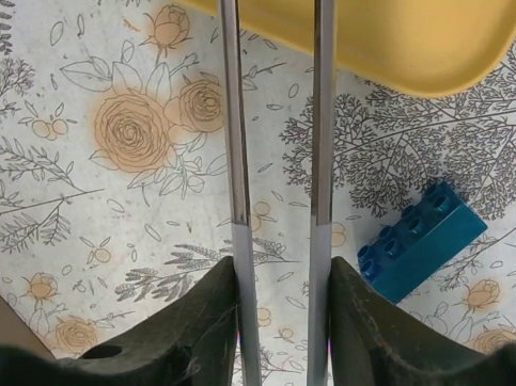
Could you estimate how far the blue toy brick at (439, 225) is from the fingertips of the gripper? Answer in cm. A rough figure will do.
10 cm
